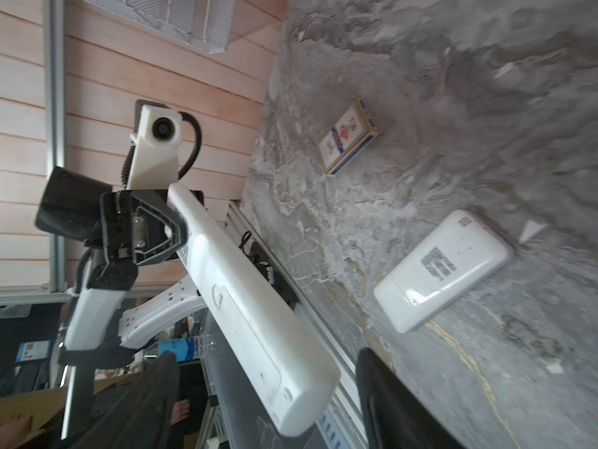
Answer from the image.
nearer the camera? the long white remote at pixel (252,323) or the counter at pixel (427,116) Closer: the long white remote
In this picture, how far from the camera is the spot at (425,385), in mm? Close to 278 millimeters.
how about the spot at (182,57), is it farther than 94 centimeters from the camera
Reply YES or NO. NO
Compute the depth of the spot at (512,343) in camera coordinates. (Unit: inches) The camera is 9.0 inches from the spot at (512,343).
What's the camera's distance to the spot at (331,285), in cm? I'd estimate 39.3 centimeters.
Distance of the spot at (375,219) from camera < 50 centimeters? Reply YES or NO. YES
